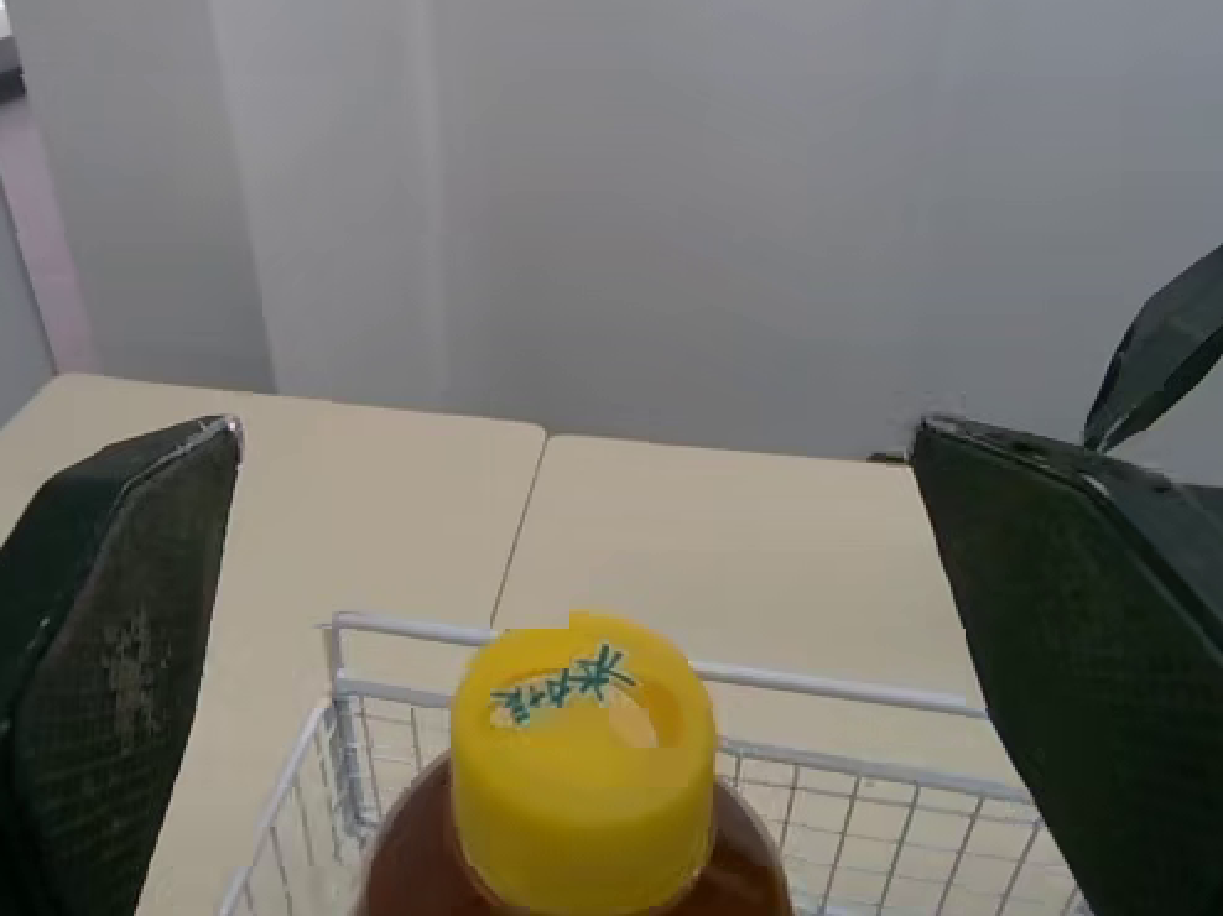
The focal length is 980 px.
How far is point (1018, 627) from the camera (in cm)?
8.2
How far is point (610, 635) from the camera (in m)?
0.109
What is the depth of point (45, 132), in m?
0.792
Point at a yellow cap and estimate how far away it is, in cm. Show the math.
Position in the image: (580, 721)
Opposite edges: (451, 767), (711, 767)
Apparent size = 711 - 451 = 260 px
Physical size: about 2.6 cm
Depth = focal length * physical size / apparent size = 980 * 2.6 / 260 = 9.8 cm
